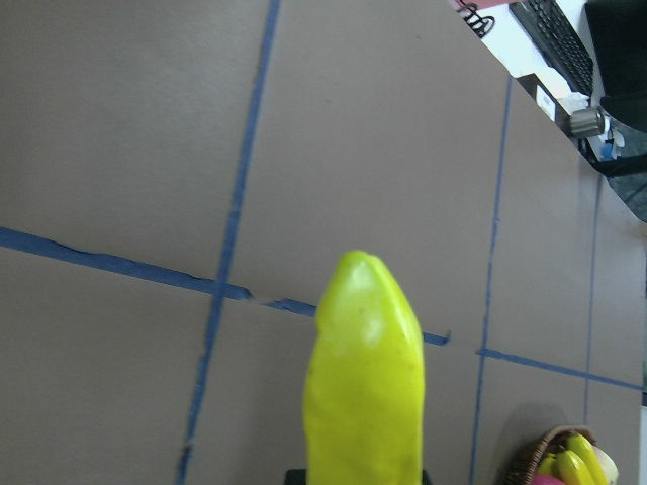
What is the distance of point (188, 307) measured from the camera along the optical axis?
323 millimetres

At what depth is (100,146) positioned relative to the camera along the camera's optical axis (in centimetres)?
28.7

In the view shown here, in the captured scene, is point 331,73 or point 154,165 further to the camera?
point 331,73

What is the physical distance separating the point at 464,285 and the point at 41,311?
17.93 inches

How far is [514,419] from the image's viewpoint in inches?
25.61

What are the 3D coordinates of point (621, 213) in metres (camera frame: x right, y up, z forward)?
(0.670, 0.071, 1.057)

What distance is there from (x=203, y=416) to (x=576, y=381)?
737 millimetres

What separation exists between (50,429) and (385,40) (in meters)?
0.442

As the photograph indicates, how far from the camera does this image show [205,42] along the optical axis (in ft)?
1.111

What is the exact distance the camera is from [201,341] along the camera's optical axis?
0.329 meters

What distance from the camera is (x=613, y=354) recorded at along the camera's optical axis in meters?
0.980

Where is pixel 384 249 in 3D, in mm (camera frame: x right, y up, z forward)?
(61, -4, 472)

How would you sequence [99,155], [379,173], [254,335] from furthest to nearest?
[379,173]
[254,335]
[99,155]

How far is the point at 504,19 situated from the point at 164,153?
81.6cm

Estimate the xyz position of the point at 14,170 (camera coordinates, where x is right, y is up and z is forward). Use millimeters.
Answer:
(-168, 41, 255)

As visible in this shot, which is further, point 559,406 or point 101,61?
point 559,406

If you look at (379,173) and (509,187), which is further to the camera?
(509,187)

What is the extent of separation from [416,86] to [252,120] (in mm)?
233

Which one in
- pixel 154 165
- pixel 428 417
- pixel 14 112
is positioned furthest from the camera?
pixel 428 417

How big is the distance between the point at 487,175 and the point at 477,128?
63 mm

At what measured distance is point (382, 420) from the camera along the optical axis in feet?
0.436

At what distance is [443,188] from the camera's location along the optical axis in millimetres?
549

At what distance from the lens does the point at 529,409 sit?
687 mm
